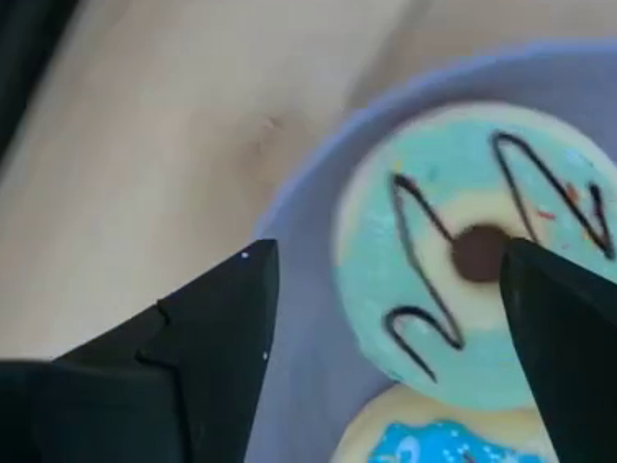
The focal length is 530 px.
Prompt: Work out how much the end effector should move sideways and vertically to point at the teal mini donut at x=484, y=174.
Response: 2.4 centimeters right / 1.2 centimeters up.

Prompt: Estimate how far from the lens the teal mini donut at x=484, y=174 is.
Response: 12.9 centimeters.

